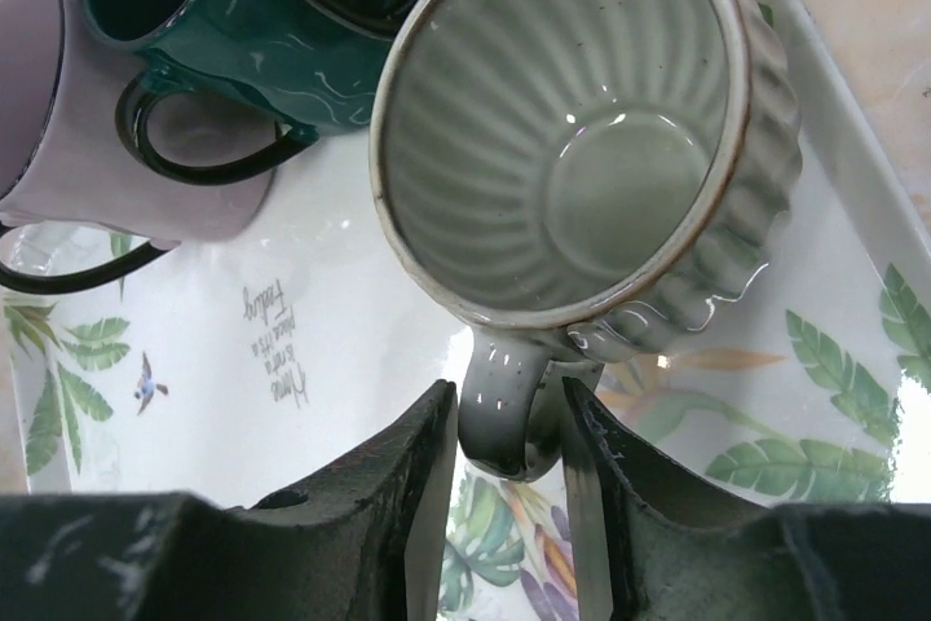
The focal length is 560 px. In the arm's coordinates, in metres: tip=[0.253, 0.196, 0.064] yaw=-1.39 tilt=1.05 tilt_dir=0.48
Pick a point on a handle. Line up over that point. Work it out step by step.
Handle: at (148, 89)
Going straight down, the gripper lands at: (509, 391)
Gap right in the image ≈ -0.117 m
Gap up in the image ≈ 0.097 m
Image right, in the arm's axes = (cos(yaw), sin(yaw)) = (cos(-1.39), sin(-1.39)) = (0.180, -0.984)
Image up, in the arm's axes = (-sin(yaw), cos(yaw)) = (0.984, 0.180)
Move = gap right · image right + gap up · image up = -0.117 · (0.180, -0.984) + 0.097 · (0.984, 0.180) = (0.074, 0.133) m
New position = tip + move = (0.253, 0.196) + (0.074, 0.133) = (0.327, 0.329) m
Length of the move = √(0.074² + 0.133²) = 0.152 m
Lined up before moving (within 0.02 m)? 0.152 ≥ 0.02, so no
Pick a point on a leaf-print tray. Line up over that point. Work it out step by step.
Leaf-print tray: at (210, 374)
Going straight down, the gripper lands at: (509, 391)
Gap right in the image ≈ -0.191 m
Gap up in the image ≈ 0.004 m
Image right, in the arm's axes = (cos(yaw), sin(yaw)) = (cos(-1.39), sin(-1.39)) = (0.180, -0.984)
Image up, in the arm's axes = (-sin(yaw), cos(yaw)) = (0.984, 0.180)
Move = gap right · image right + gap up · image up = -0.191 · (0.180, -0.984) + 0.004 · (0.984, 0.180) = (-0.030, 0.189) m
New position = tip + move = (0.253, 0.196) + (-0.030, 0.189) = (0.223, 0.385) m
Length of the move = √((-0.030)² + 0.189²) = 0.191 m
Lined up before moving (within 0.02 m)? 0.191 ≥ 0.02, so no
